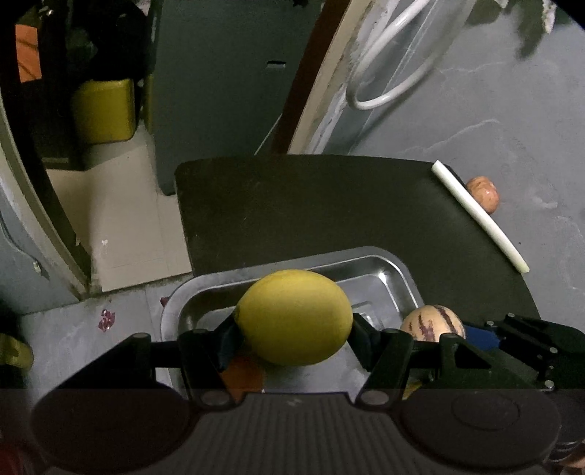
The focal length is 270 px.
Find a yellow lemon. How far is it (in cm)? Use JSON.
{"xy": [294, 317], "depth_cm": 12.5}
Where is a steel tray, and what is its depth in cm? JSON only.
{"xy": [404, 278], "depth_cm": 22.7}
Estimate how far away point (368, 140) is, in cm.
62.8
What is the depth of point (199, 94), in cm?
73.5
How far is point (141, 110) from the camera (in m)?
1.172
